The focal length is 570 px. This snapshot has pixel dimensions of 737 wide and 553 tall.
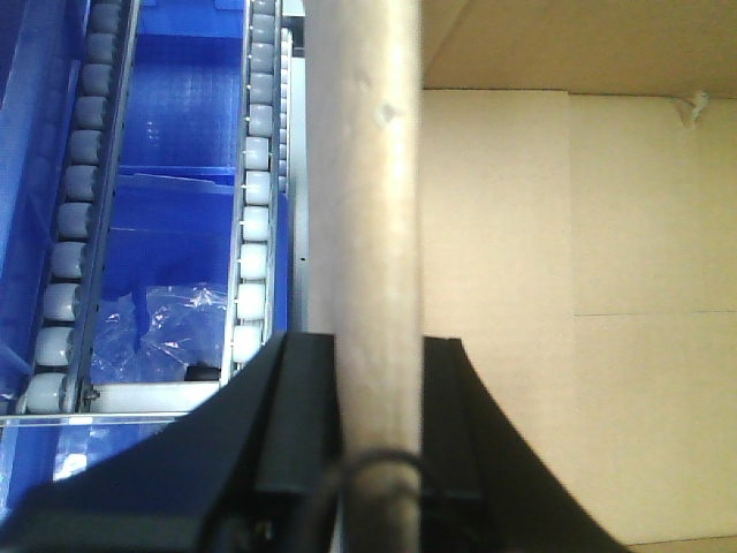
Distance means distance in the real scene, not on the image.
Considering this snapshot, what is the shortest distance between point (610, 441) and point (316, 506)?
0.979 feet

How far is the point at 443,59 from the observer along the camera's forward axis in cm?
29.3

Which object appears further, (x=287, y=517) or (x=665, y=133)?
(x=665, y=133)

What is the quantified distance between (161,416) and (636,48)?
0.402 meters

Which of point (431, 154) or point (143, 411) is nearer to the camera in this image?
point (431, 154)

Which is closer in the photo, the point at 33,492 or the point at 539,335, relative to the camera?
the point at 33,492

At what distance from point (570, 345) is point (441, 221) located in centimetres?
10.3

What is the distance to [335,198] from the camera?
0.097 metres

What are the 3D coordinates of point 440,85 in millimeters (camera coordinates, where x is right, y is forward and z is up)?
(48, 324, 93)

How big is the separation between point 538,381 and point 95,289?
0.354 m

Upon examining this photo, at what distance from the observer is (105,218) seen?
19.46 inches

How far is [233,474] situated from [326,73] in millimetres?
69

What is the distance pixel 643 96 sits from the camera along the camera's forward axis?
348mm

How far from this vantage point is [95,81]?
52.8 centimetres

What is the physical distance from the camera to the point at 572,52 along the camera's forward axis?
29.0 cm

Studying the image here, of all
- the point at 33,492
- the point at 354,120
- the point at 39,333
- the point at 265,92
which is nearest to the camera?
the point at 33,492

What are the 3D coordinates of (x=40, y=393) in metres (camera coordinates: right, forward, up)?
(-0.230, 0.418, -0.106)

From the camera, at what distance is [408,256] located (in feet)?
0.291

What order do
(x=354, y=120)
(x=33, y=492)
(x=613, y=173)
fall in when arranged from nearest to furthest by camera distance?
(x=33, y=492) → (x=354, y=120) → (x=613, y=173)

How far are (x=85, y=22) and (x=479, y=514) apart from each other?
590mm

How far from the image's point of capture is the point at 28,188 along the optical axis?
423mm

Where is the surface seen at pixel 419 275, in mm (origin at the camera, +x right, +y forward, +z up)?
(10, 91, -4)

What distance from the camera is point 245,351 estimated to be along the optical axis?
1.421 feet
